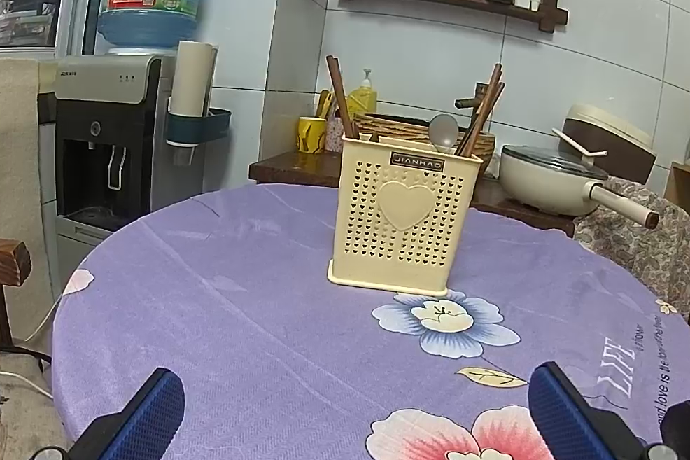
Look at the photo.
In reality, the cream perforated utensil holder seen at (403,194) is 130 mm wide.
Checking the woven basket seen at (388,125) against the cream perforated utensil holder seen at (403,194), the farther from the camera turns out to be the woven basket.
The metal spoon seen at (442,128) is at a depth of 461 mm.
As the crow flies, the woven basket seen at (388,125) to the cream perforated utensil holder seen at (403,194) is 593 mm.
